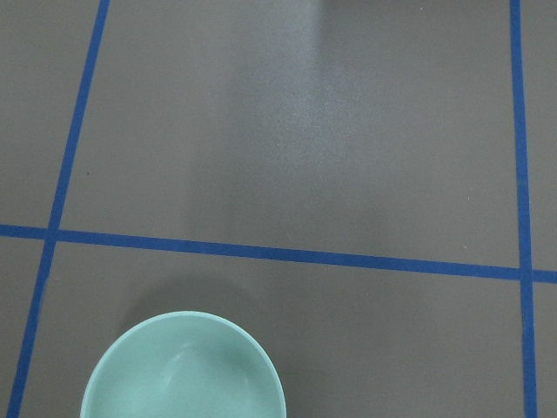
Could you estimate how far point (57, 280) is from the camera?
1.107ft

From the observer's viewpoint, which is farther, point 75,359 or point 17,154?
point 17,154

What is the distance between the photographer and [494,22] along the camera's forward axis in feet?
1.249

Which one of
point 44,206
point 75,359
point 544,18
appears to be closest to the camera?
point 75,359

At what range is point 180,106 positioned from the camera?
1.210 ft

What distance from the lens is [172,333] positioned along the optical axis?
0.296 metres

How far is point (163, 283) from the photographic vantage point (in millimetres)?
335

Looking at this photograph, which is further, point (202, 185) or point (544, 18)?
point (544, 18)

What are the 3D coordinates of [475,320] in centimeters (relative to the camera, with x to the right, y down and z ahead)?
(15.9, 9.2, 32.4)

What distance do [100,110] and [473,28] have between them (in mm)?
359

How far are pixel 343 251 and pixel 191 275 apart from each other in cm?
12.9

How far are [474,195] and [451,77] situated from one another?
11.2cm

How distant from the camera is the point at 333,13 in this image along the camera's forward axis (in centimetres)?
38.6

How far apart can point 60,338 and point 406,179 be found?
1.047ft

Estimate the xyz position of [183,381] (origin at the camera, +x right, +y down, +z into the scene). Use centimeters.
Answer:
(-7.5, 13.6, 31.3)

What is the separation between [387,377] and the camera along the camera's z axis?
316 mm

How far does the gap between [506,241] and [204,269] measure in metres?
0.255

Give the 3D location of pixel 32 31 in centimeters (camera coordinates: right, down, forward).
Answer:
(-23.9, -17.1, 38.9)

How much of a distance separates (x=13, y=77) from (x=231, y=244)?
0.265 metres

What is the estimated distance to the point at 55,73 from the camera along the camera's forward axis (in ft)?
1.241

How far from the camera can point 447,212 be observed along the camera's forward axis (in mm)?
343

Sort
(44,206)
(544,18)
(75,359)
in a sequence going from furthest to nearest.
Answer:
(544,18) > (44,206) > (75,359)

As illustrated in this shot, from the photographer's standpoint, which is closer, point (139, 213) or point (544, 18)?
point (139, 213)
